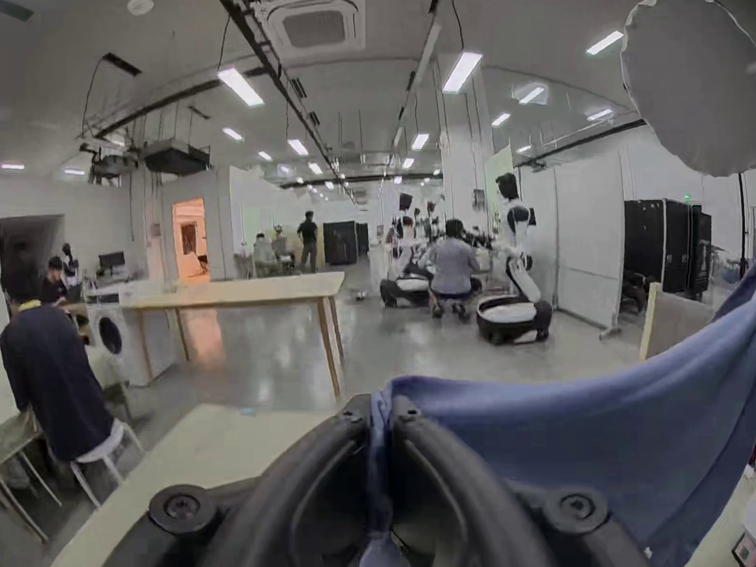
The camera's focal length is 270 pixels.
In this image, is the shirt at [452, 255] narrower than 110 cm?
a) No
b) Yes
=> b)
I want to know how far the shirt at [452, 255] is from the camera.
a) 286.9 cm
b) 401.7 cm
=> a)
